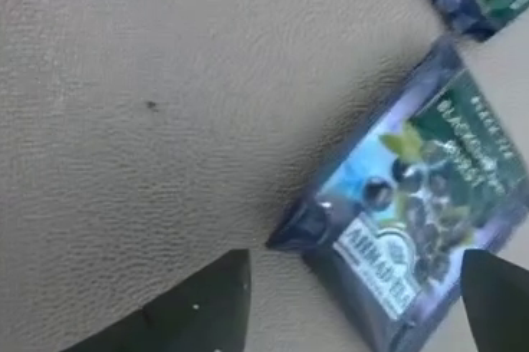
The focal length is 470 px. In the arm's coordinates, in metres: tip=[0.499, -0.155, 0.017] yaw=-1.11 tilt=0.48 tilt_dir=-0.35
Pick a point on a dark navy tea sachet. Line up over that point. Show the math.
Dark navy tea sachet: pixel (426, 194)
Spot straight below the gripper: (345, 261)
Offset right in the image ≈ 0.023 m
Offset up in the image ≈ 0.017 m
Image right, in the arm's axes = (cos(yaw), sin(yaw)) = (cos(-1.11), sin(-1.11)) = (0.445, -0.896)
Image up, in the arm's axes = (-sin(yaw), cos(yaw)) = (0.896, 0.445)
Move = offset right × image right + offset up × image up = 0.023 × (0.445, -0.896) + 0.017 × (0.896, 0.445) = (0.025, -0.013) m
Target = tip + move = (0.499, -0.155) + (0.025, -0.013) = (0.524, -0.168) m
Length of the move = √(0.025² + (-0.013)²) = 0.028 m
Lined up before moving (within 0.02 m)? 0.028 ≥ 0.02, so no
